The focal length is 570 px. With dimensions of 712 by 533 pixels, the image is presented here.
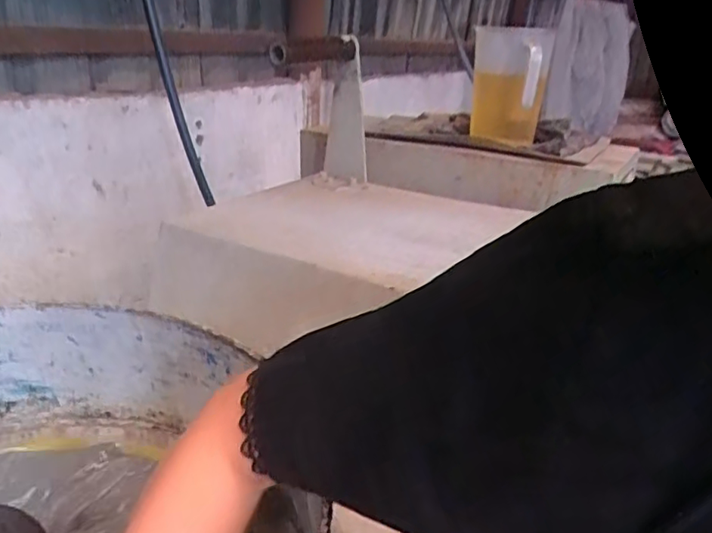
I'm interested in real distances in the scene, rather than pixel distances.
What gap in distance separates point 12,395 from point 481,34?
74.5cm

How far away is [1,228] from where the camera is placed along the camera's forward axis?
1.210 m

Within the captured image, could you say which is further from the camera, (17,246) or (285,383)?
(17,246)

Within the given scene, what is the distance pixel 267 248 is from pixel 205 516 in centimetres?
35.2

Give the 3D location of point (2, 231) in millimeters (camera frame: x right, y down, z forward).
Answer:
(-755, -75, 1214)

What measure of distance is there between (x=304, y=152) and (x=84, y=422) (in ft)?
1.825

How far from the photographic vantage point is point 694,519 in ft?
0.632

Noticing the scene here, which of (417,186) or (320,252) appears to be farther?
(417,186)

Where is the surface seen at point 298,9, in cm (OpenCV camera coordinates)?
(-24.2, -107.6, 237.5)

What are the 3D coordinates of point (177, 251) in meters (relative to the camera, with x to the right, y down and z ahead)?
(-0.202, -0.018, 0.643)

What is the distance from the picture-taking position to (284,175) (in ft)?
7.120

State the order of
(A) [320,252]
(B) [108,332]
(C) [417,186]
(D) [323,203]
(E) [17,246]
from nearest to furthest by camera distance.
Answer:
(B) [108,332]
(A) [320,252]
(D) [323,203]
(C) [417,186]
(E) [17,246]

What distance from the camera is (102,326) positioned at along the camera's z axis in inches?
21.33

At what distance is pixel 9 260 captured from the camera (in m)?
1.238

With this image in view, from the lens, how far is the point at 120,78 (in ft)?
4.792

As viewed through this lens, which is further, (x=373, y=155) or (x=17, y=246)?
(x=17, y=246)

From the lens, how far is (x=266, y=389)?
0.305 metres

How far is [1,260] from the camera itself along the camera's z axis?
122.1 cm

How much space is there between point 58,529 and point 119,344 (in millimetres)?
173

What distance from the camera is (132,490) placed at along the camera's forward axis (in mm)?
544

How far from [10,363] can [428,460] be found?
46.8cm

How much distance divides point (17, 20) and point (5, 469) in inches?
36.98

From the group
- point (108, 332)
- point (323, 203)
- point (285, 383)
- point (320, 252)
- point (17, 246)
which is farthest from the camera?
point (17, 246)
